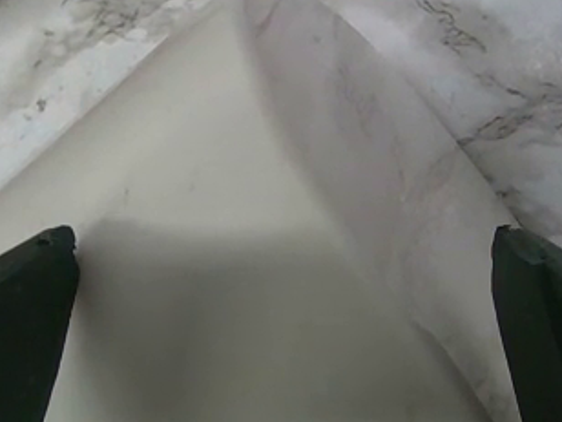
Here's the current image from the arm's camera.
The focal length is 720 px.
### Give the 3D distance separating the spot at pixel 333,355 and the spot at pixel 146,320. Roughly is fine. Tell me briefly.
Just about 4 cm.

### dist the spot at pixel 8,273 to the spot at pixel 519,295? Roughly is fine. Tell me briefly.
Straight line: 9 cm.

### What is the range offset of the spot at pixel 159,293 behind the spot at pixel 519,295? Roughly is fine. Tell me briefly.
I'd say 2 cm.

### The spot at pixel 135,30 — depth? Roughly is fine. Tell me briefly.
Estimated at 41 cm.

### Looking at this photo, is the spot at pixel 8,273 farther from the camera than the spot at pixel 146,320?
No

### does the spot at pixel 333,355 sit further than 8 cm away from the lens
Yes

